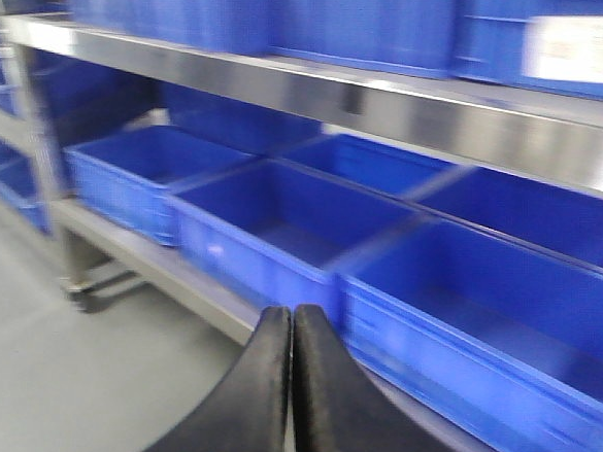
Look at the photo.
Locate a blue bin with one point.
(270, 217)
